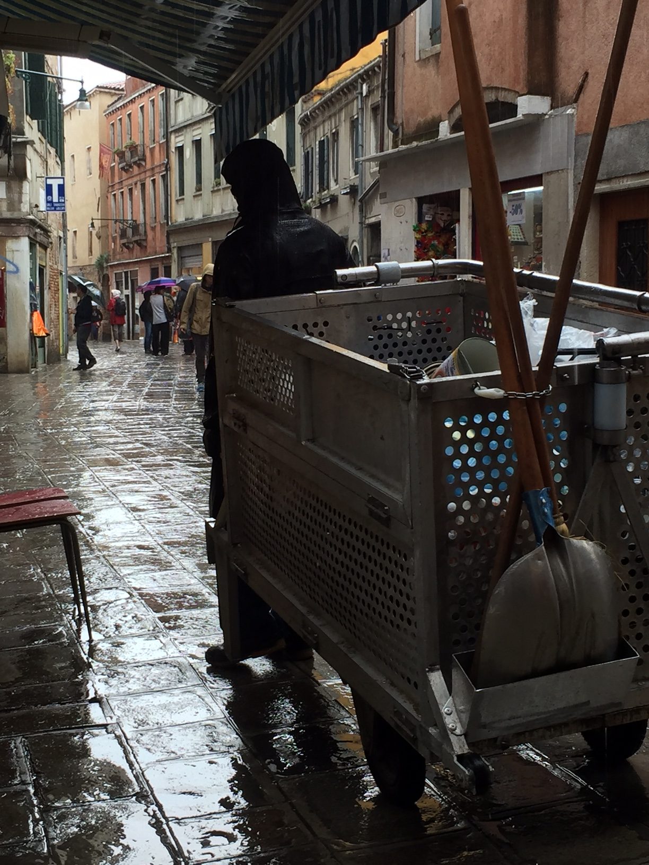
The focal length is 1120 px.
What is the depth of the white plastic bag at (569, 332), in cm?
332.6
